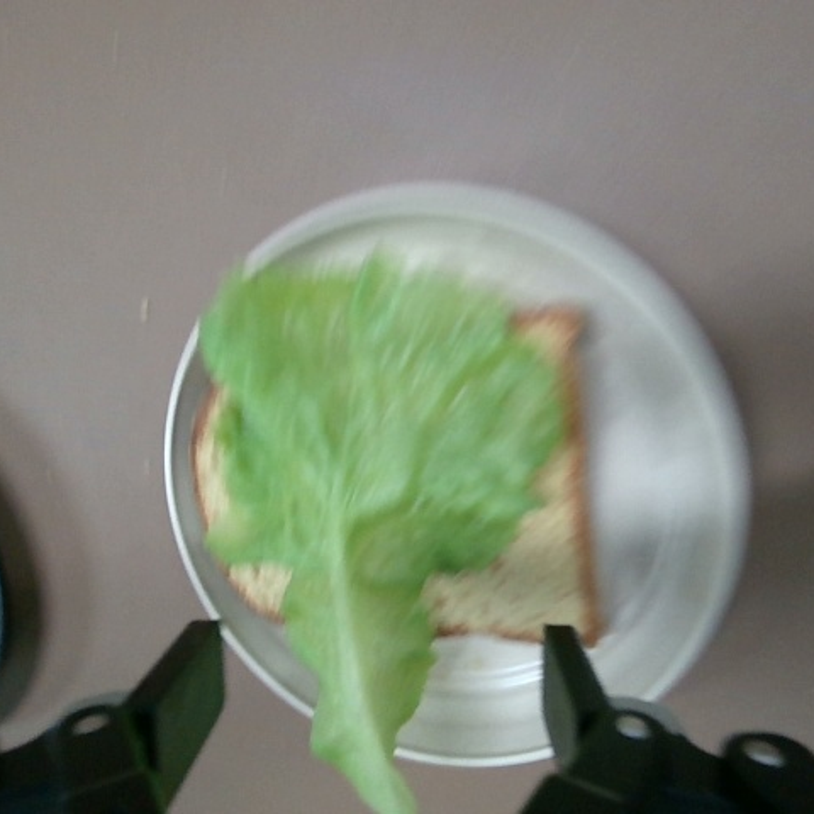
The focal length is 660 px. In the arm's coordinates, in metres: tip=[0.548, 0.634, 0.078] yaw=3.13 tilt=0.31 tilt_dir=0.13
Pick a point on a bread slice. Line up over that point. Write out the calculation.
Bread slice: pixel (538, 543)
Going straight down, the gripper lands at: (448, 565)
Gap right in the image ≈ 0.028 m
Gap up in the image ≈ 0.006 m
Image right, in the arm's axes = (cos(yaw), sin(yaw)) = (cos(3.13), sin(3.13)) = (-1.000, 0.012)
Image up, in the arm's axes = (-sin(yaw), cos(yaw)) = (-0.012, -1.000)
Move = gap right × image right + gap up × image up = 0.028 × (-1.000, 0.012) + 0.006 × (-0.012, -1.000) = (-0.028, -0.006) m
New position = tip + move = (0.548, 0.634) + (-0.028, -0.006) = (0.520, 0.628) m
Distance to move = √((-0.028)² + (-0.006)²) = 0.029 m
Lined up to begin with (within 0.02 m)? 0.029 ≥ 0.02, so no
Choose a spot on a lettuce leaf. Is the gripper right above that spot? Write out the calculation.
Lettuce leaf: pixel (379, 484)
Going straight down, the gripper lands at: (448, 565)
Gap right in the image ≈ -0.013 m
Gap up in the image ≈ 0.033 m
Image right, in the arm's axes = (cos(yaw), sin(yaw)) = (cos(3.13), sin(3.13)) = (-1.000, 0.012)
Image up, in the arm's axes = (-sin(yaw), cos(yaw)) = (-0.012, -1.000)
Move = gap right × image right + gap up × image up = -0.013 × (-1.000, 0.012) + 0.033 × (-0.012, -1.000) = (0.013, -0.033) m
New position = tip + move = (0.548, 0.634) + (0.013, -0.033) = (0.561, 0.601) m
Distance to move = √(0.013² + (-0.033)²) = 0.035 m
Lined up (within 0.02 m)? 0.035 ≥ 0.02, so no
